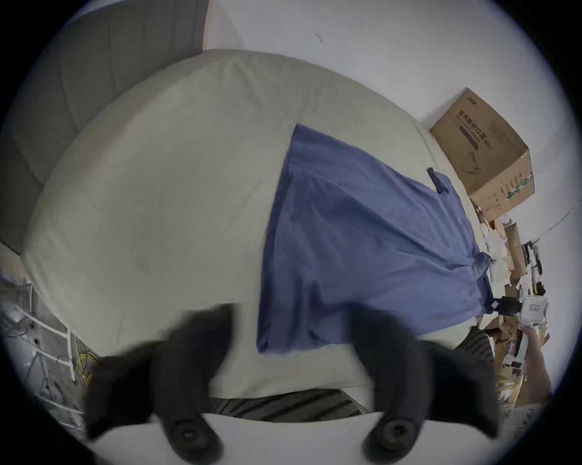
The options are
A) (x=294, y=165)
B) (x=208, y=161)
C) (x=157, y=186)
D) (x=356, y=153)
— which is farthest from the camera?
(x=356, y=153)

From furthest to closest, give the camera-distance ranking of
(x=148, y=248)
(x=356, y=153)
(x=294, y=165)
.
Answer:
(x=356, y=153)
(x=294, y=165)
(x=148, y=248)

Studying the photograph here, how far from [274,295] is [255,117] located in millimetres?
290

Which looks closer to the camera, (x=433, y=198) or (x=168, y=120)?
(x=168, y=120)

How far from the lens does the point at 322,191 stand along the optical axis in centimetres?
22.2

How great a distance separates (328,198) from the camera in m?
0.220

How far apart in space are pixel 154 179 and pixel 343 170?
0.274 m

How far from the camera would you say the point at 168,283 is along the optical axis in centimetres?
13.5

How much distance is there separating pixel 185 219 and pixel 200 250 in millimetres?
41

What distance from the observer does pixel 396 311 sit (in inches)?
7.53

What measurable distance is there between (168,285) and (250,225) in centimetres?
10.6

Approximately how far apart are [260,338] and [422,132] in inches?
43.18

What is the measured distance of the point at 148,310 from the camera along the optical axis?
11.9 centimetres

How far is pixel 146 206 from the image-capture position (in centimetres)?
15.4

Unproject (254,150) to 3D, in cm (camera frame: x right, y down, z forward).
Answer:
(-5.3, -11.8, 22.4)

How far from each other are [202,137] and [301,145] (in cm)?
15.5

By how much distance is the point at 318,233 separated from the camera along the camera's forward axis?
0.651 ft

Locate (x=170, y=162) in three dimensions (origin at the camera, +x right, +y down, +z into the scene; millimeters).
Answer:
(-163, -96, 183)

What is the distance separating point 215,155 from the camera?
0.672ft

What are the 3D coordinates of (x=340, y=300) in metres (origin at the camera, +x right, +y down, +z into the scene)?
(0.054, 0.073, 0.174)

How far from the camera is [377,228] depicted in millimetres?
225

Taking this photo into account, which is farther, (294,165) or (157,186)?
(294,165)

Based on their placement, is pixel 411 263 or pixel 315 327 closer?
pixel 315 327
